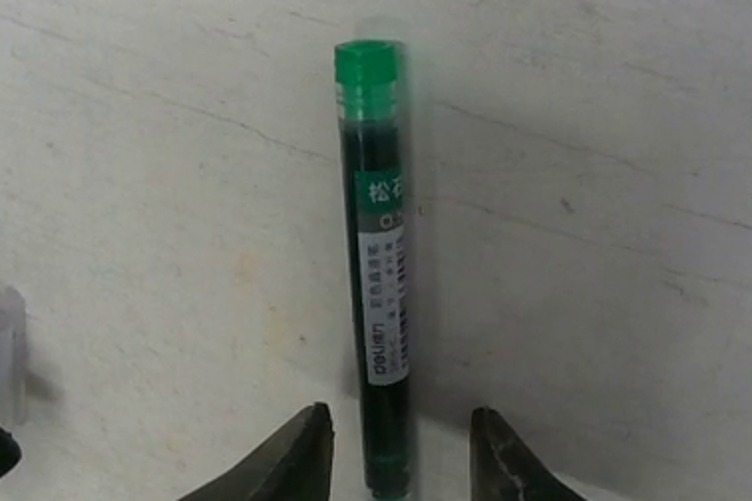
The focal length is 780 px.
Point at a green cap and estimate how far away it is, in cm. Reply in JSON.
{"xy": [367, 62], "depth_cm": 11.6}
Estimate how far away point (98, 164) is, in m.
0.156
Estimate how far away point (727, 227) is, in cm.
11.5
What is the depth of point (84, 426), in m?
0.200
